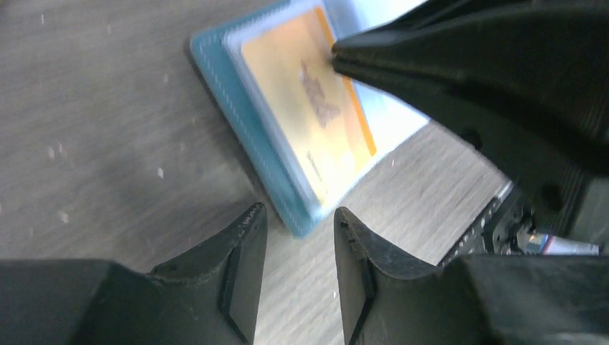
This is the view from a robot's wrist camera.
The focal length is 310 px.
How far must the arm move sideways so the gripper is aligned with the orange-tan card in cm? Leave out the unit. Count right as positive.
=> 0.5
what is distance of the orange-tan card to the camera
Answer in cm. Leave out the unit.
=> 14.7
